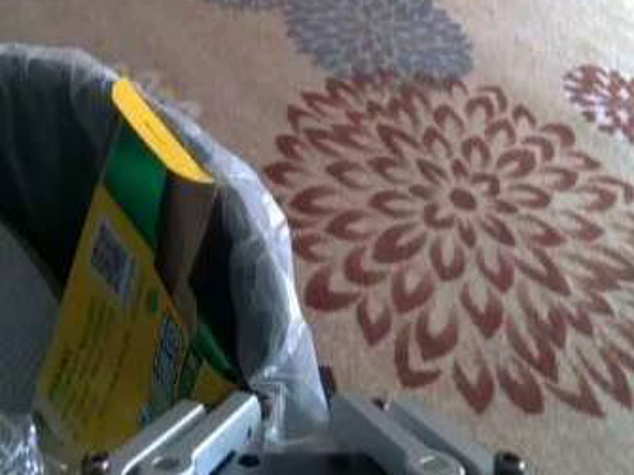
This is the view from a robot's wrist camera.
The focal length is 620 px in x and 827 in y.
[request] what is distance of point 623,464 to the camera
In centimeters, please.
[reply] 67.5
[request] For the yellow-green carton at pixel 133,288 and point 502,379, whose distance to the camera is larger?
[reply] point 502,379
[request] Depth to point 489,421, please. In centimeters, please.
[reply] 67.8
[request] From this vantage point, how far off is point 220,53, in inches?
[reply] 41.3
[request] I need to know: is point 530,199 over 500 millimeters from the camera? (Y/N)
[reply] Y
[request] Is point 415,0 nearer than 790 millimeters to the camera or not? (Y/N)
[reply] N
